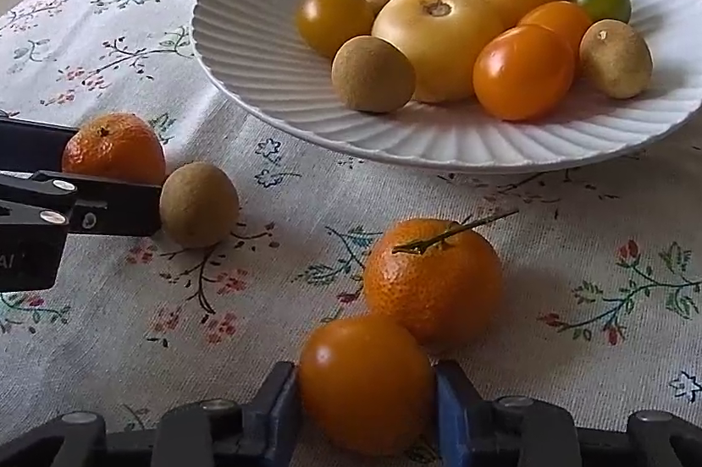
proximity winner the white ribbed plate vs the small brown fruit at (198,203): the small brown fruit
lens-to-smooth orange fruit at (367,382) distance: 14 centimeters
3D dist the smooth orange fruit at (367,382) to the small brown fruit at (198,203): 8 centimeters
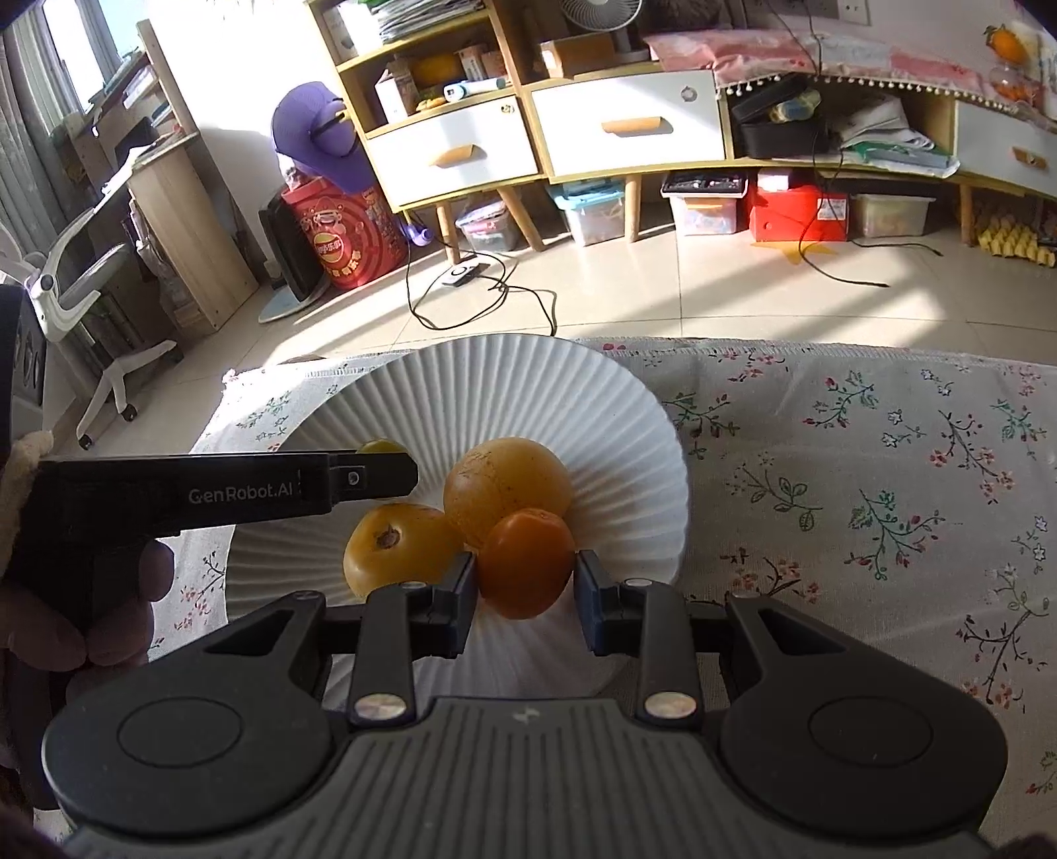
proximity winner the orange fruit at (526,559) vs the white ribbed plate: the orange fruit
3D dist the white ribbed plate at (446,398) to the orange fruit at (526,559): 14 centimeters
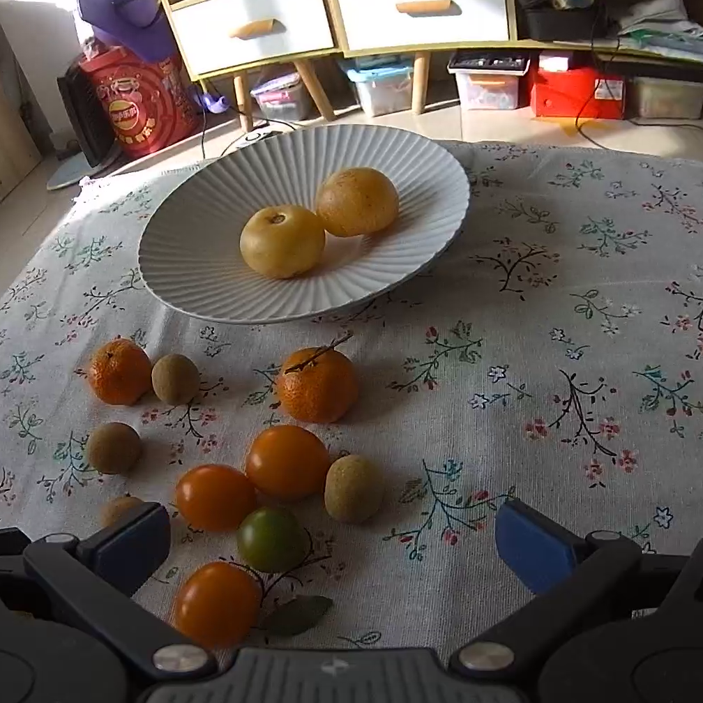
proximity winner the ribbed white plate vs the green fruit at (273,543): the green fruit
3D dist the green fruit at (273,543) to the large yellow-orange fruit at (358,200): 19 centimeters
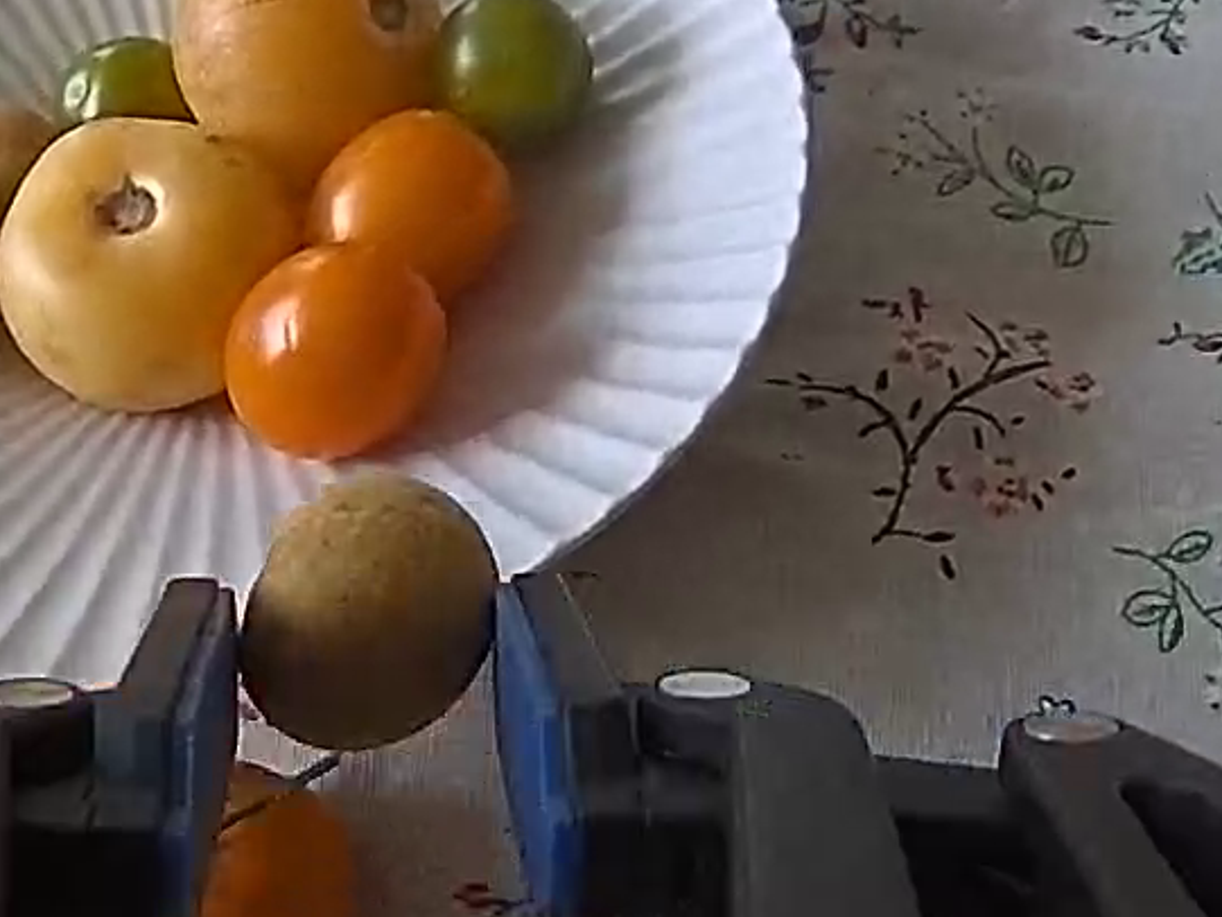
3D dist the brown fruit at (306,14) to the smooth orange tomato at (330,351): 6 centimeters
